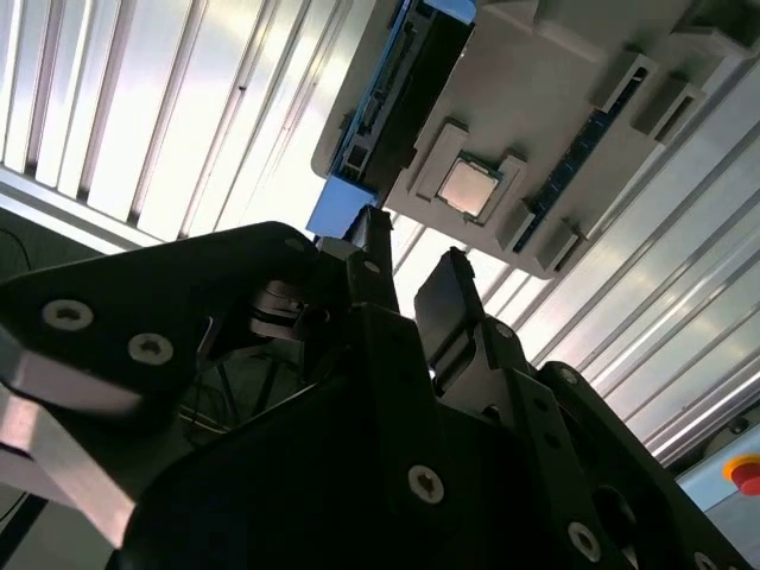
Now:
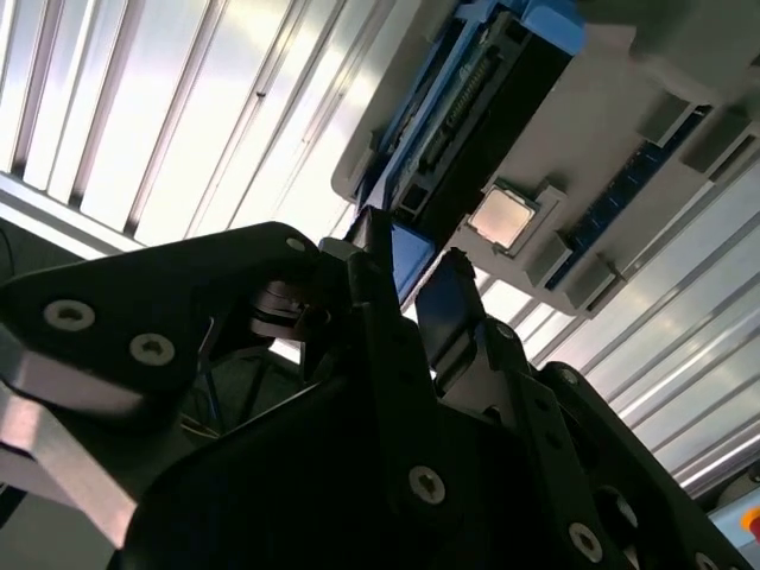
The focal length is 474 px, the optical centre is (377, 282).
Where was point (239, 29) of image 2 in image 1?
[220, 27]
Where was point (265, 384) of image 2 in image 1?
[278, 380]
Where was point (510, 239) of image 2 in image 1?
[477, 208]
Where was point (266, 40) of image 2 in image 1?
[244, 37]
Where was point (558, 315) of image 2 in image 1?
[533, 279]
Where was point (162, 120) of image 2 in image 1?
[155, 117]
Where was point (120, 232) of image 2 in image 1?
[124, 222]
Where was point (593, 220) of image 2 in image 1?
[552, 185]
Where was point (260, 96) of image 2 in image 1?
[242, 90]
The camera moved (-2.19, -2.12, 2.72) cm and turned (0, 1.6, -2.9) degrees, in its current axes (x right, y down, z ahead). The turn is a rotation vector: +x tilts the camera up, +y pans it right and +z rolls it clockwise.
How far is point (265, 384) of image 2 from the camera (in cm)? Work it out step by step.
Match in image 1: (278, 380)
Lens distortion: small
With the camera's turn undone = (278, 380) rotated by (0, -1.6, 2.9) degrees = (259, 375)
Shift in y = 375 - 384 = -9 px, too small to triangulate
Estimated depth ≈ 143.5 cm
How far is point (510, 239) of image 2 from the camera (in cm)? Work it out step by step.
Match in image 1: (477, 208)
Lens distortion: small
With the camera's turn undone = (477, 208) rotated by (0, -1.6, 2.9) degrees = (467, 213)
Shift in x = 467 - 510 = -43 px
Pixels from centre = 467 - 377 = 90 px
Depth = (focal length * move right - pixels from centre * move ahead) / shift = (474 * (-2.19) - 90 * 2.72) / (-43) = (-1038.06 - 244.8) / (-43) = -1282.86 / (-43) = 29.8 cm
